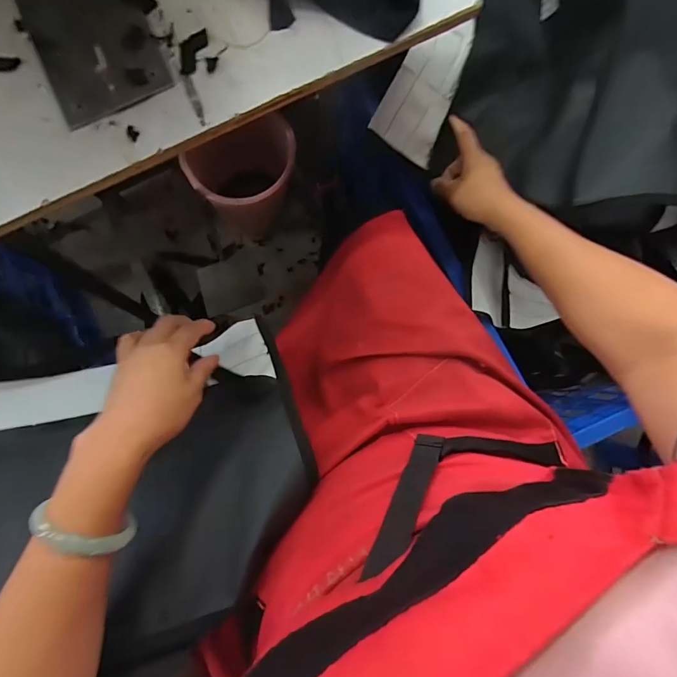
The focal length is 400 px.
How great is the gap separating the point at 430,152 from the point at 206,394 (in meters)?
0.428

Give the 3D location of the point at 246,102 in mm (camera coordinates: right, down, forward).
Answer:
(-76, -191, 331)

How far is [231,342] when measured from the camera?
1.531 feet

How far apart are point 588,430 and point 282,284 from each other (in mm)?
731

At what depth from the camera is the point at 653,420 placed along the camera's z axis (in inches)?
13.09

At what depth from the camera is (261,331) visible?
46.4 cm

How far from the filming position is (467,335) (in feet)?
1.442

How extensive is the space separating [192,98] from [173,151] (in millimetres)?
45

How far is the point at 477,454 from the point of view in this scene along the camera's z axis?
34.5 centimetres

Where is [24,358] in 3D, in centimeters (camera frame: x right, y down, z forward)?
(-41.4, 2.7, 49.8)

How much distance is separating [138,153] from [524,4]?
55.8 centimetres

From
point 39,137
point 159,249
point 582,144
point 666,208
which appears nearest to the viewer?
point 39,137

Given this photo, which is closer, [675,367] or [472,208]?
[675,367]

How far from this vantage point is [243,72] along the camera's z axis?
0.335 m

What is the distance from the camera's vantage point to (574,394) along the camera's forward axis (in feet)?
2.470

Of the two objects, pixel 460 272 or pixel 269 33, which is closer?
pixel 269 33

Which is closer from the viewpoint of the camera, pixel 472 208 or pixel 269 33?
pixel 269 33

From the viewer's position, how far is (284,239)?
1013 mm

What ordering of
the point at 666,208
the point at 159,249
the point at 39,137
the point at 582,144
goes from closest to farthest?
the point at 39,137 → the point at 582,144 → the point at 666,208 → the point at 159,249

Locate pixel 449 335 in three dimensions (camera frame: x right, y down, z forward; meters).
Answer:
(0.117, -0.001, 0.436)

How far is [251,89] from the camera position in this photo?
0.333 m

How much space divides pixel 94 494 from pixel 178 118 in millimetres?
298

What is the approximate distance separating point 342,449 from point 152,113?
0.336 metres
